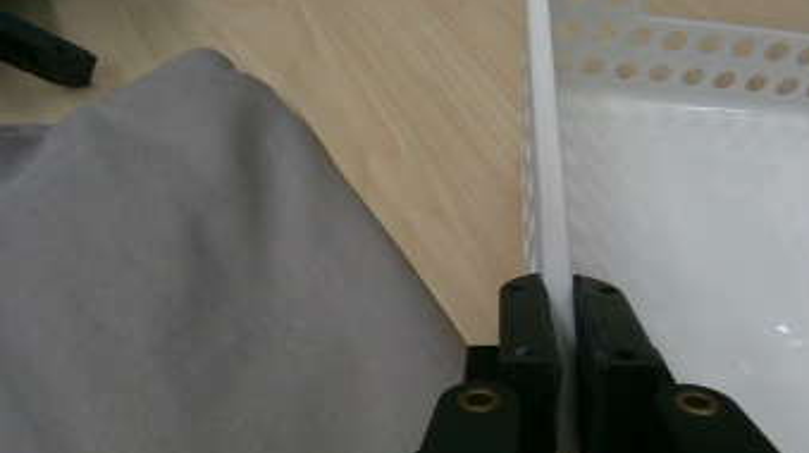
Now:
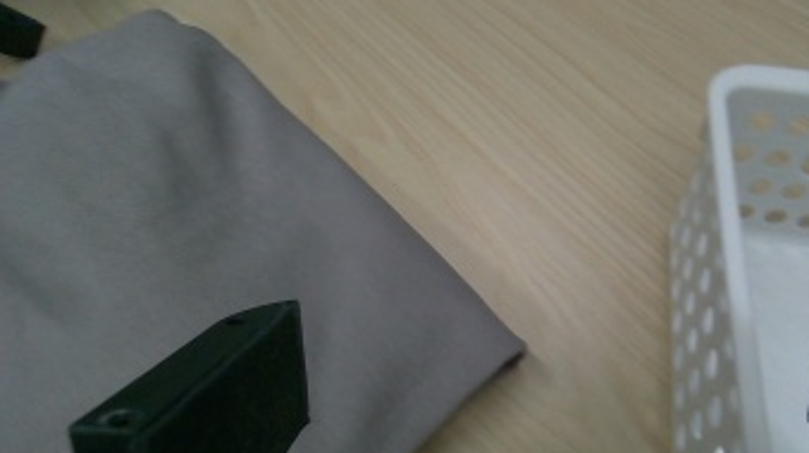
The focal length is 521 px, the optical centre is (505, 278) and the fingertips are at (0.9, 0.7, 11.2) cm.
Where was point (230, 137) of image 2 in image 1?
[267, 217]
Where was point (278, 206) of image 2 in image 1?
[311, 313]
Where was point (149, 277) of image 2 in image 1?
[150, 426]
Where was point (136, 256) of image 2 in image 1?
[138, 396]
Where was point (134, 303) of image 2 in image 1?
out of view
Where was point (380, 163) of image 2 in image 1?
[435, 246]
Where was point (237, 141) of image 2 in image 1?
[274, 223]
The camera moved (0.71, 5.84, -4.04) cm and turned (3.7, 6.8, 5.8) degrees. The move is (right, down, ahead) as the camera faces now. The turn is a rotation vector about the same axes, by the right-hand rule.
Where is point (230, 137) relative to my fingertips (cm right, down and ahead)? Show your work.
Match in image 1: (267, 217)
Lens distortion: small
With the camera's turn undone = (267, 217) rotated by (-3.7, -6.8, -5.8) degrees = (185, 277)
Shift in y = 277 - 137 = 140 px
Pixels from centre = 277 - 278 = -1 px
Depth = (focal length * move down - pixels from centre * move ahead) / shift = (521 * 5.84 - (-1) * (-4.04)) / 140 = (3042.64 - 4.04) / 140 = 3038.6 / 140 = 21.7 cm
Right of the camera ≈ -11.6 cm
Down from the camera ≈ -6.0 cm
Offset = (right, down, depth) - fingertips = (-11.6, -6.0, 21.7) - (0.9, 0.7, 11.2) = (-12.5, -6.7, 10.5) cm
Is that point where the fingertips would close? no
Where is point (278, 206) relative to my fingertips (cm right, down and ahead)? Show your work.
Match in image 1: (311, 313)
Lens distortion: small
With the camera's turn undone = (311, 313) rotated by (-3.7, -6.8, -5.8) degrees = (242, 374)
Shift in y = 374 - 206 = 168 px
Pixels from centre = 374 - 278 = 96 px
Depth = (focal length * move down - pixels from centre * move ahead) / shift = (521 * 5.84 - 96 * (-4.04)) / 168 = (3042.64 - (-387.84)) / 168 = 3430.48 / 168 = 20.4 cm
Right of the camera = (x - centre x) * depth / focal length = (278 - 505) * 20.4 / 521 = -8.9 cm
Down from the camera = (y - centre y) * depth / focal length = (206 - 278) * 20.4 / 521 = -2.8 cm
Offset = (right, down, depth) - fingertips = (-8.9, -2.8, 20.4) - (0.9, 0.7, 11.2) = (-9.8, -3.5, 9.2) cm
Is that point where the fingertips would close? no
